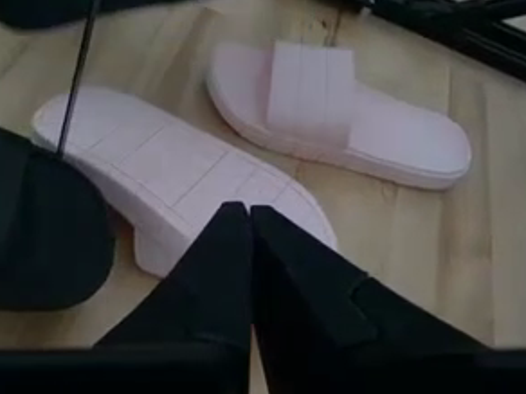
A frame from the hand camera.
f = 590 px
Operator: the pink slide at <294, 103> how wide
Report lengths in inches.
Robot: 3.5 in.
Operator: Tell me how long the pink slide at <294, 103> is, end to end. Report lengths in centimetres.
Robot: 25.1 cm.
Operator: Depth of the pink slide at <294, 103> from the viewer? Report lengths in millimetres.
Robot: 488 mm.
